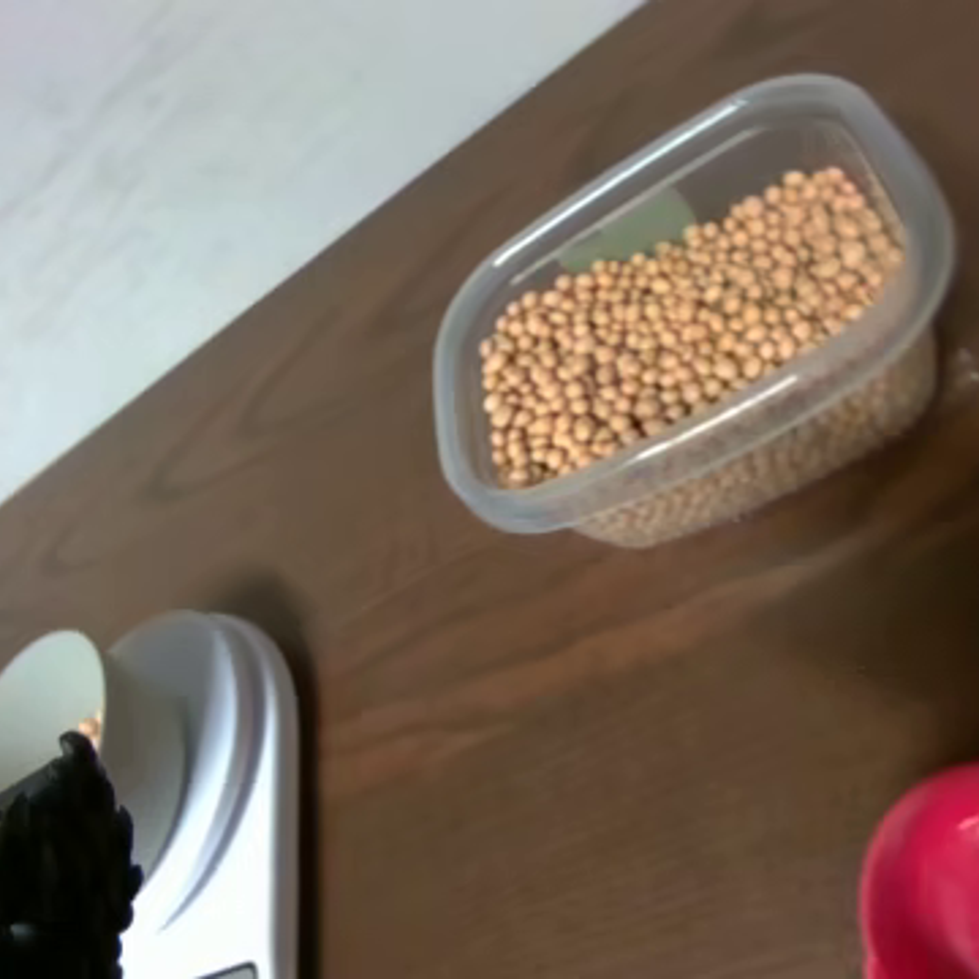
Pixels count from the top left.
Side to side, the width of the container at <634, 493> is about 6 in.
